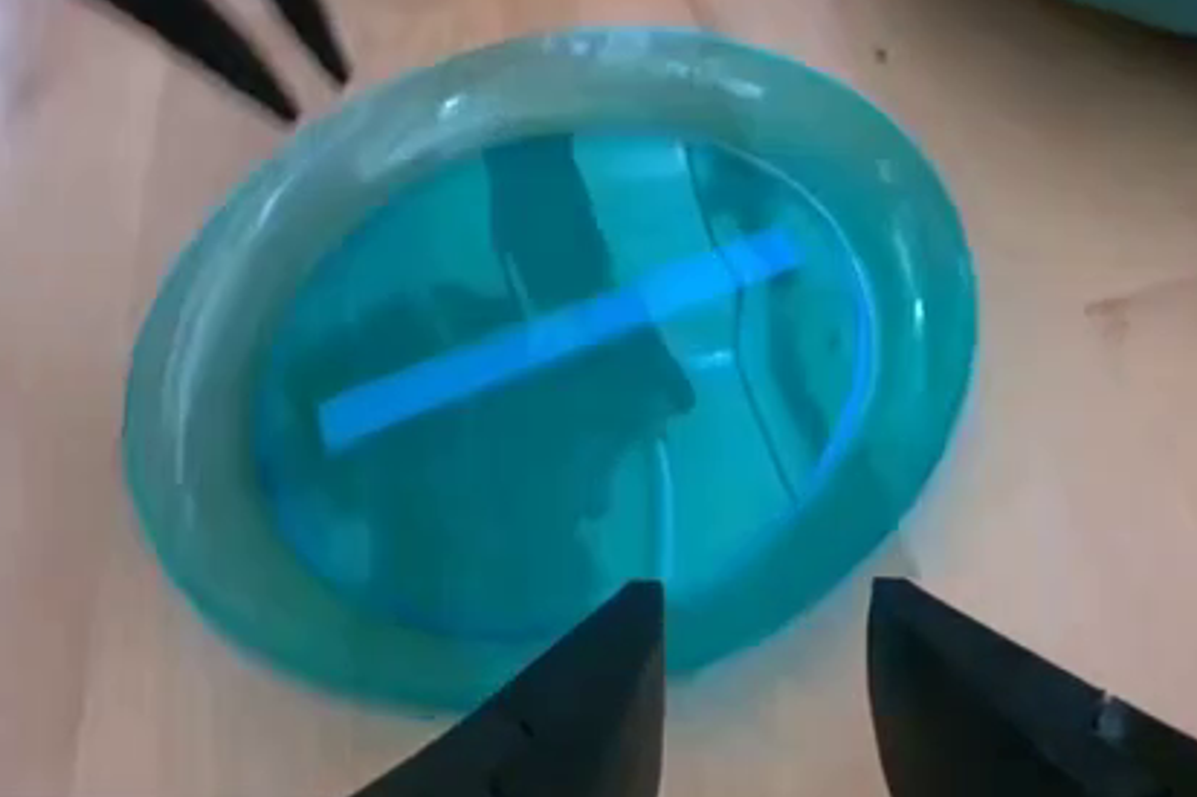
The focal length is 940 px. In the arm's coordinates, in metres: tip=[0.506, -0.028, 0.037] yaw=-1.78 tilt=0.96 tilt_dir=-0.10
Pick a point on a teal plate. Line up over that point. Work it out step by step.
Teal plate: pixel (555, 357)
Going straight down, the gripper lands at: (776, 706)
Error right in the image ≈ -0.038 m
Error up in the image ≈ 0.069 m
Image right, in the arm's axes = (cos(yaw), sin(yaw)) = (cos(-1.78), sin(-1.78)) = (-0.208, -0.978)
Image up, in the arm's axes = (-sin(yaw), cos(yaw)) = (0.978, -0.208)
Move = error right * image right + error up * image up = -0.038 * (-0.208, -0.978) + 0.069 * (0.978, -0.208) = (0.075, 0.023) m
Goal = tip + move = (0.506, -0.028) + (0.075, 0.023) = (0.581, -0.005) m
Distance to move = sqrt(0.075^2 + 0.023^2) = 0.078 m
Lined up before the move (within 0.02 m)? 0.078 >= 0.02, so no
